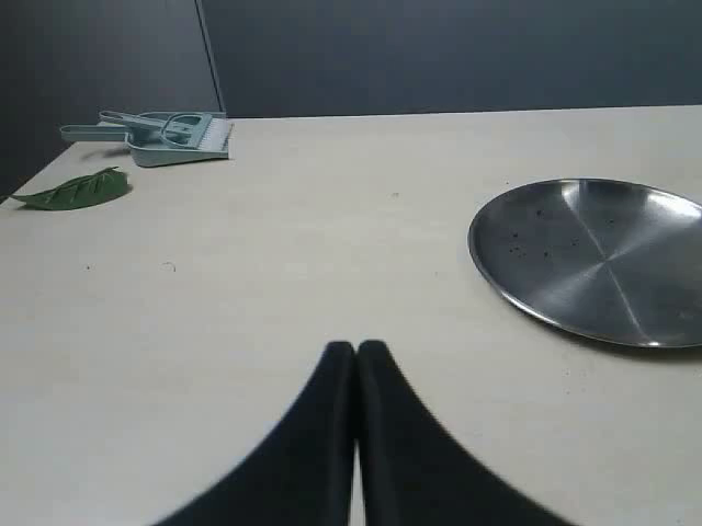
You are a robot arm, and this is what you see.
how about point [578, 153], is it farther than 100 cm from the camera
nope
how about point [586, 389], is it farther than 72 cm from the camera
nope
how about point [675, 392], is it farther than 70 cm from the camera
nope
how about point [682, 65], is it farther than 40 cm from the camera
yep
how about point [456, 471], is it farther than 5 cm from the camera
yep
